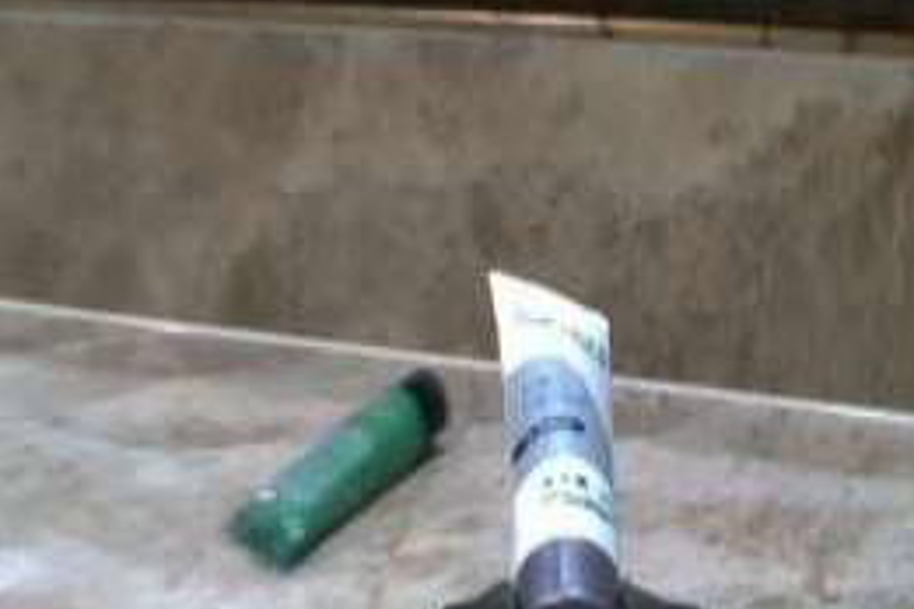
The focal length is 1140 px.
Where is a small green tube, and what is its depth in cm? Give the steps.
Position in the image: (379, 442)
Edge pixels: (252, 548), (444, 390)
Size in the image = √((444 - 252)² + (548 - 390)²) = 249 px
Physical size ≈ 9.8 cm
Distance from the camera = focal length × physical size / size in the image = 1140 × 9.8 / 249 = 44.9 cm
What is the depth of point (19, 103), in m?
0.601
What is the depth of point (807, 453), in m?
0.485
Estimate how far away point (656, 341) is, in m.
0.531
